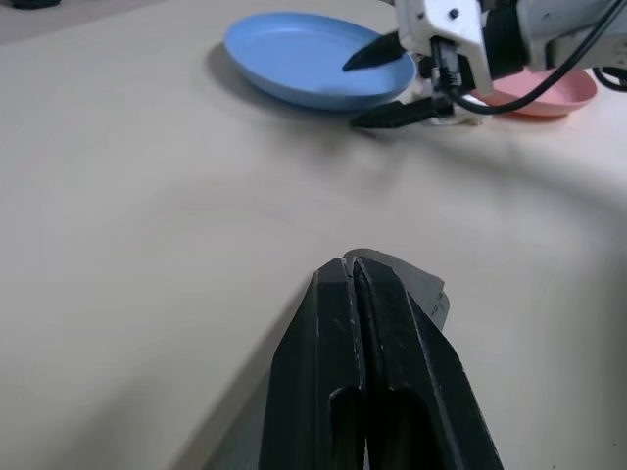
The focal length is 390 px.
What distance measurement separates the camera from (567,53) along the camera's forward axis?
24.8 cm

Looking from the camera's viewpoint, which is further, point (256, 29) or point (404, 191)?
point (256, 29)

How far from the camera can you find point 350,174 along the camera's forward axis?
11.36 inches

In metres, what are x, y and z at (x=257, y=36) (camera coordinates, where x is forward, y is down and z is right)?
(0.413, -0.215, -0.061)

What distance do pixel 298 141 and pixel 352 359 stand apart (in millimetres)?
265

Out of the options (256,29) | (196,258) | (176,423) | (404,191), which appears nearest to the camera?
(176,423)

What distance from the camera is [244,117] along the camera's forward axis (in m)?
0.32

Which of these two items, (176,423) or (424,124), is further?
(424,124)

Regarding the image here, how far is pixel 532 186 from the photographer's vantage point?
314 mm

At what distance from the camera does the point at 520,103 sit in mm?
257

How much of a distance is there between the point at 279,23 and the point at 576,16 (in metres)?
0.30

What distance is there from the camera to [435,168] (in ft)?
1.01

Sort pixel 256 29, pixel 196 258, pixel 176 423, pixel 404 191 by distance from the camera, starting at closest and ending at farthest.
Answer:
1. pixel 176 423
2. pixel 196 258
3. pixel 404 191
4. pixel 256 29

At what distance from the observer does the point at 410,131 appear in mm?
343

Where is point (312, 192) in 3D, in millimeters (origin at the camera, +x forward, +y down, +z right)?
(268, -31, -1)

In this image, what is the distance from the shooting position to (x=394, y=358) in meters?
0.06

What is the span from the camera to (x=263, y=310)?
19.9 centimetres

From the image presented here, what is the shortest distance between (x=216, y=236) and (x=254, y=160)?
8.0cm

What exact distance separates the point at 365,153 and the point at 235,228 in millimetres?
132

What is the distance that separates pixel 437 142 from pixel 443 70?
3.42 inches

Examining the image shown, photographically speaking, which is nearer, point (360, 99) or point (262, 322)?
point (262, 322)

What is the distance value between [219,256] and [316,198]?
0.265 ft

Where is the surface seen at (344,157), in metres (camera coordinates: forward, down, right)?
(0.302, -0.062, 0.024)
